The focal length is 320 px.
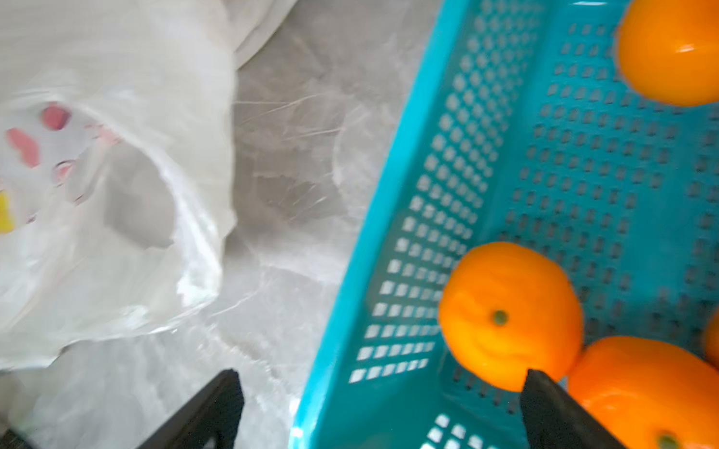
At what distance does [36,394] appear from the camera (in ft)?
1.48

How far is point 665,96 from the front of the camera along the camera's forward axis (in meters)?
0.16

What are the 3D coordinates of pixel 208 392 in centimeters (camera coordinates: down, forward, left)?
(3.9, 8.6, 3.7)

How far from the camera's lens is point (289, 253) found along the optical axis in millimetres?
304

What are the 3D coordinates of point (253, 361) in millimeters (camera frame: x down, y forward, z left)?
(113, 304, 94)

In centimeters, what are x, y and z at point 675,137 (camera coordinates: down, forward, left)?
(-4.9, 18.2, -19.2)

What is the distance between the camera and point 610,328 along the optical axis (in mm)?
187

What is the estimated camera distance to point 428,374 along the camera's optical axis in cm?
21.5

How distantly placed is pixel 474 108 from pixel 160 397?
15.14 inches

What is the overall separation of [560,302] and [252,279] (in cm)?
25.8

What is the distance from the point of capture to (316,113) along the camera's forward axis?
31.5 centimetres

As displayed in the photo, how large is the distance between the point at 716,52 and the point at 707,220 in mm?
86

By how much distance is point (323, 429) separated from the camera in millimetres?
141

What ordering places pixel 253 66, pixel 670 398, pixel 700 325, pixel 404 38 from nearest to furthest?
1. pixel 670 398
2. pixel 700 325
3. pixel 404 38
4. pixel 253 66

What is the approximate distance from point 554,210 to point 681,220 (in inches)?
2.57

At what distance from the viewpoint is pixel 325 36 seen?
325 millimetres

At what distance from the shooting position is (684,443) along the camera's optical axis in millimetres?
124

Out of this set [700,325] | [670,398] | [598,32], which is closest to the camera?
[670,398]

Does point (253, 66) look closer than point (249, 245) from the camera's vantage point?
No

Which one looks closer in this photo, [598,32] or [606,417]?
[606,417]

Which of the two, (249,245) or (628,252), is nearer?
(628,252)

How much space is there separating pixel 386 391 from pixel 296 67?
295mm

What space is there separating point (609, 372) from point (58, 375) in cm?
57.2
